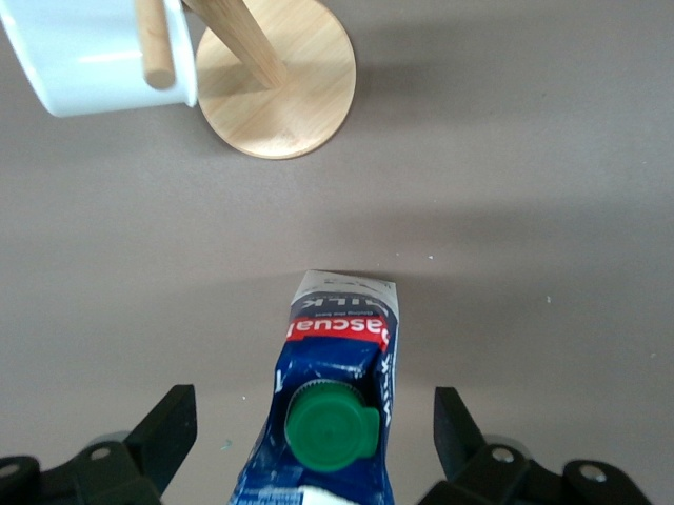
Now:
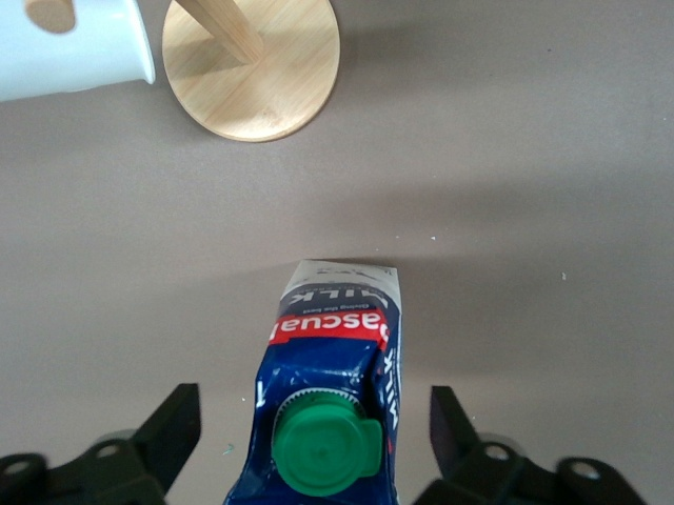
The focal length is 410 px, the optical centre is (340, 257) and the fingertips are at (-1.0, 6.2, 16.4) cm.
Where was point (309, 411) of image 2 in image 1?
[319, 398]
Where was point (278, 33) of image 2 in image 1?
[301, 63]
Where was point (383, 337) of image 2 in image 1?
[384, 340]
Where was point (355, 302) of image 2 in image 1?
[360, 309]
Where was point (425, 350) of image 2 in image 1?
[418, 361]
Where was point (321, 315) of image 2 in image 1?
[331, 318]
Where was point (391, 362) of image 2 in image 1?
[387, 366]
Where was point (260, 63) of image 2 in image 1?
[283, 89]
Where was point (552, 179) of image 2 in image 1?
[541, 210]
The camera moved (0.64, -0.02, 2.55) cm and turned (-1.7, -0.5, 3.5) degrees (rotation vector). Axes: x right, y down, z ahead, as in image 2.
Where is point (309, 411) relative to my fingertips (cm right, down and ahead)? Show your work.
In image 1: (319, 398)
Lens distortion: small
Without the rotation = (319, 398) rotated by (1.7, 0.5, -3.5) degrees = (331, 385)
Parallax in y = 385 − 411 = -26 px
Pixels from centre = 385 − 257 = 128 px
Depth = (focal length × move down − pixels from centre × move ahead) / parallax = (410 × (-0.02) − 128 × 2.55) / (-26) = (-8.2 − 326.4) / (-26) = -334.6 / (-26) = 12.9 cm
Right of the camera = (x − centre x) × depth / focal length = (309 − 340) × 12.9 / 410 = -1.0 cm
Down from the camera = (y − centre y) × depth / focal length = (411 − 257) × 12.9 / 410 = 4.8 cm
From the fingertips = (right, down, depth) − fingertips = (-1.0, 4.8, 12.9) − (-1.0, 6.2, 16.4) = (0.0, -1.4, -3.5) cm
If I closed now, would that point be between the fingertips? maybe
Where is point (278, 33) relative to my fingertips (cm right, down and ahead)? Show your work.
In image 1: (301, 63)
Lens distortion: small
Without the rotation = (301, 63) rotated by (1.7, 0.5, -3.5) degrees = (292, 51)
Parallax in y = 51 − 33 = 18 px
Pixels from centre = 51 − 257 = -206 px
Depth = (focal length × move down − pixels from centre × move ahead) / parallax = (410 × (-0.02) − (-206) × 2.55) / 18 = (-8.2 − (-525.3)) / 18 = 517.1 / 18 = 28.7 cm
Right of the camera ≈ -4.4 cm
Down from the camera ≈ -15.9 cm
From the fingertips = (right, down, depth) − fingertips = (-4.4, -15.9, 28.7) − (-1.0, 6.2, 16.4) = (-3.4, -22.1, 12.3) cm
If I closed now, would that point be between the fingertips? no
